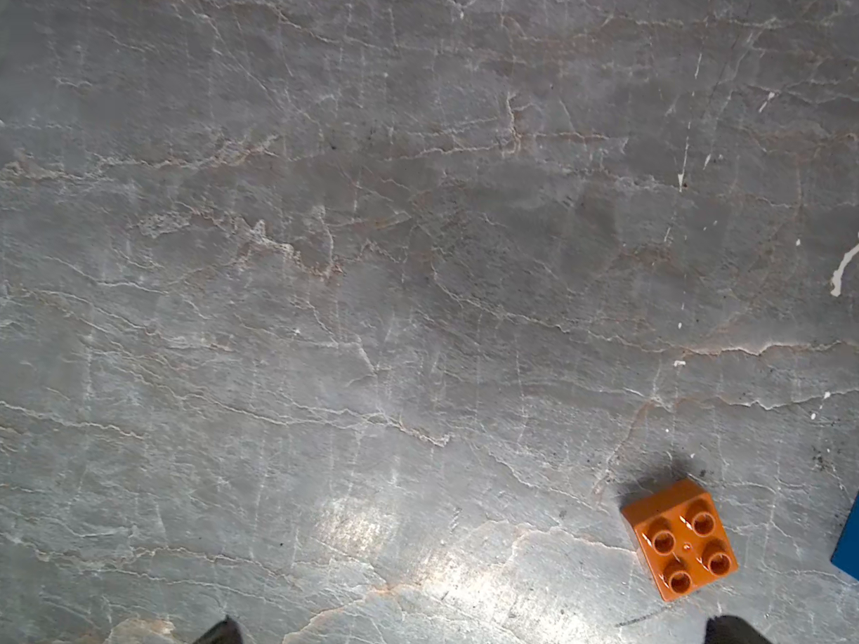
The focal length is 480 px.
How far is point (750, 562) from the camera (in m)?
0.201
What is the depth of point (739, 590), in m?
0.202
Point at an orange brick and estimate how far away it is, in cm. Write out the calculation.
Location: (675, 519)
Edges: (644, 555), (719, 520)
Apparent size = sqrt((719 - 644)**2 + (555 - 520)**2) = 83 px
Actual size ~ 3.0 cm
Depth = focal length * actual size / apparent size = 480 * 3.0 / 83 = 17.3 cm
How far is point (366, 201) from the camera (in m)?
0.190
